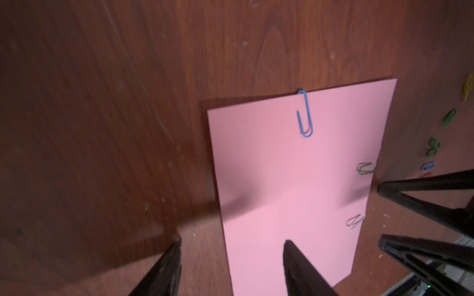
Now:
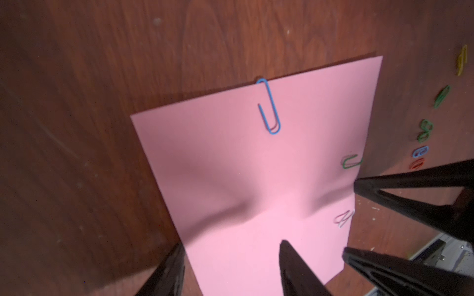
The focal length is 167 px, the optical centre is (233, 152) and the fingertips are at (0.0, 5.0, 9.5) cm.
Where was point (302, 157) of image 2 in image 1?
[326, 160]
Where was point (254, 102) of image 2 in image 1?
[294, 109]
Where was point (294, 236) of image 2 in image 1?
[309, 235]
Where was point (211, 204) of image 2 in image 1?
[252, 190]
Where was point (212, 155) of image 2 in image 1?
[259, 149]
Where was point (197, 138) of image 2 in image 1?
[250, 133]
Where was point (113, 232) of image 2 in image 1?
[183, 206]
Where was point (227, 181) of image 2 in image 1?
[266, 173]
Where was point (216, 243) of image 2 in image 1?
[250, 227]
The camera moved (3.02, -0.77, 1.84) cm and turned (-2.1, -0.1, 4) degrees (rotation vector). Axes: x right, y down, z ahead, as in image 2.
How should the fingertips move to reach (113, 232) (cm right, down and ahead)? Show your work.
Match in image 1: (183, 206)
Lens distortion: small
Corrected for the turn = (183, 206) rotated by (2.1, 0.1, -4) degrees = (188, 203)
Shift in x = 188 − 113 = 75 px
Pixels from centre = 188 − 233 = -45 px
Depth = (focal length × move right − pixels from centre × move ahead) ÷ shift = (167 × 3.02 − (-45) × 1.84) ÷ 75 = (504.34 − (-82.8)) ÷ 75 = 587.14 ÷ 75 = 7.8 cm
Right of the camera ≈ -5.7 cm
Down from the camera ≈ 3.5 cm
From the fingertips = (right, down, depth) − fingertips = (-5.7, 3.5, 7.8) − (0.0, 5.0, 9.5) = (-5.7, -1.5, -1.7) cm
Between the fingers? no
